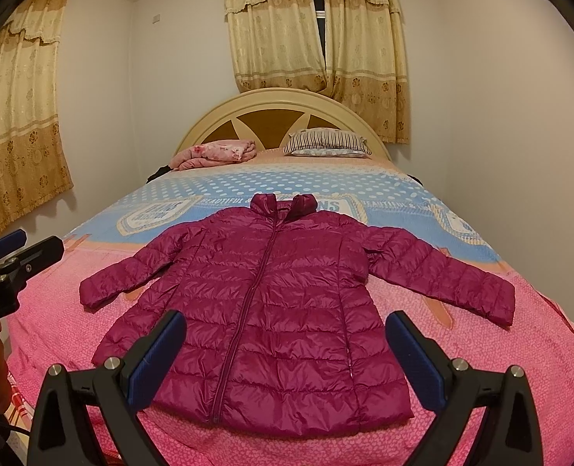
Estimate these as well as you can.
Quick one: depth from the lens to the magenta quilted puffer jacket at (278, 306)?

Maybe 35 cm.

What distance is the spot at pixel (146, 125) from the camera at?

About 195 cm from the camera.

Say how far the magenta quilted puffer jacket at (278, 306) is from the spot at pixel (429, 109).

About 218 cm.

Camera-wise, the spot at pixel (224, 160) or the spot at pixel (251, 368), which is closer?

Closer: the spot at pixel (251, 368)

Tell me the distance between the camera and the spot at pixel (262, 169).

It's 130 cm away.

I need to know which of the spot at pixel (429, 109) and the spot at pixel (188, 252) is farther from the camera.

The spot at pixel (429, 109) sits farther back.

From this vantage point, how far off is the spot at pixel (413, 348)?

About 8 cm.

